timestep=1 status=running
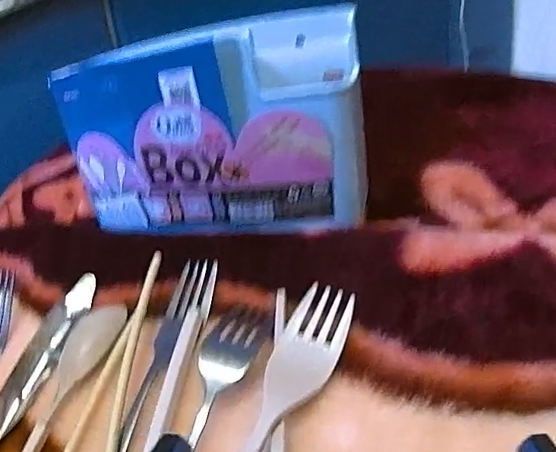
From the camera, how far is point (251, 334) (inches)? approx. 7.7 in
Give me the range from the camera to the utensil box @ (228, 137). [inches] approx. 9.7 in
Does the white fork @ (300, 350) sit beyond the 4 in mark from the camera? yes
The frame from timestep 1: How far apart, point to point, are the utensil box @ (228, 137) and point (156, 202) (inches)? approx. 2.7 in
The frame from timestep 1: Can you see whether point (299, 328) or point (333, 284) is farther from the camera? point (333, 284)
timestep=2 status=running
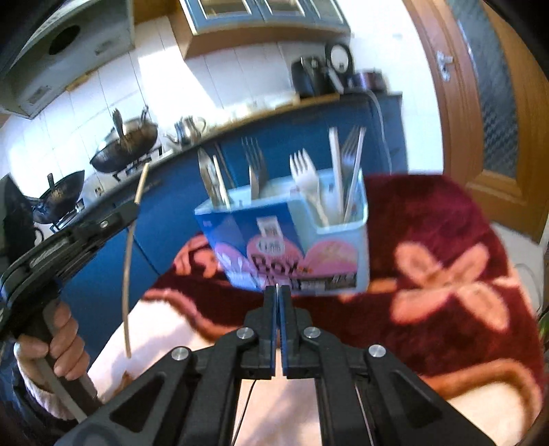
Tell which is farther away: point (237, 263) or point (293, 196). point (237, 263)
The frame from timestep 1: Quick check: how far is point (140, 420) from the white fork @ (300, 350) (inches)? approx. 2.9 in
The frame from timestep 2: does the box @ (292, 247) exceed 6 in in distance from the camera yes
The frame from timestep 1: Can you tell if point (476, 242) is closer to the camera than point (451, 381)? no
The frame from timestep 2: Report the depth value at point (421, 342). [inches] approx. 5.2 in
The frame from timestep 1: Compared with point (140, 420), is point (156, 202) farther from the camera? yes
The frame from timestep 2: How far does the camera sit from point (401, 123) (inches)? approx. 41.9 in
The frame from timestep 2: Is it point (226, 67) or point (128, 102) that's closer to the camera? point (128, 102)
